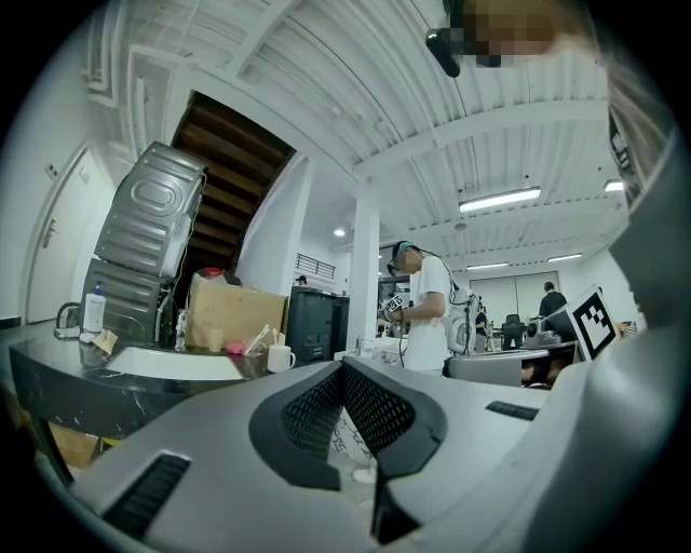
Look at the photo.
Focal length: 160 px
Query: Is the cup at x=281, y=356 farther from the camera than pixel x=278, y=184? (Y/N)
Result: N
